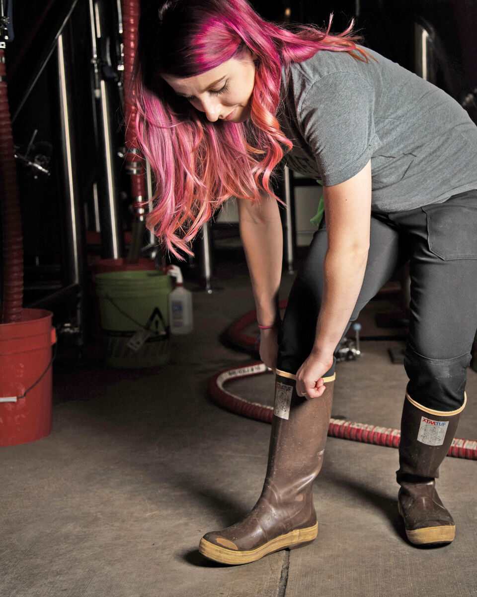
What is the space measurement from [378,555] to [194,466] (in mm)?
629

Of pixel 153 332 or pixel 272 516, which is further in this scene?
pixel 153 332

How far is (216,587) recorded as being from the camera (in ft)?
3.94

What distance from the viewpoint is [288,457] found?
1.29m

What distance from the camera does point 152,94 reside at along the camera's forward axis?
115 cm

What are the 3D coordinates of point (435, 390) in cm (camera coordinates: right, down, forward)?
(41, 19, 128)

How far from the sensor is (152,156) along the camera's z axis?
121 centimetres

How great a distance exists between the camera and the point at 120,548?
53.1 inches

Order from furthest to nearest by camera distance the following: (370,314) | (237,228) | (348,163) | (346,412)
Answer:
(237,228)
(370,314)
(346,412)
(348,163)

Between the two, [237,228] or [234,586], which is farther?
[237,228]

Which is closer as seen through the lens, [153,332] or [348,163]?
[348,163]

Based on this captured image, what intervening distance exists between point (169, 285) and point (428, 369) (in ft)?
5.83

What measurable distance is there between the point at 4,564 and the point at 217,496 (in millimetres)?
524

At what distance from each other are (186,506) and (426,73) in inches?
77.7

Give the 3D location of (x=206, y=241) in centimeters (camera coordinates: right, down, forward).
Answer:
(-24, -44, 472)

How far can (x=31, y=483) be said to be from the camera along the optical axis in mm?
1676

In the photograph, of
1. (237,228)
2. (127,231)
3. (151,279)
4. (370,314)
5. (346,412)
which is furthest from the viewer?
(237,228)

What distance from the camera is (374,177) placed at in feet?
3.97

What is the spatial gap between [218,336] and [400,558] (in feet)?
6.96

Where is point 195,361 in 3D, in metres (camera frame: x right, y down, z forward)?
(-0.20, 0.29, 2.87)

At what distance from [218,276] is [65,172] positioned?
248cm

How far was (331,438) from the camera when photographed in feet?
6.31

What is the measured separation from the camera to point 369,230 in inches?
43.7
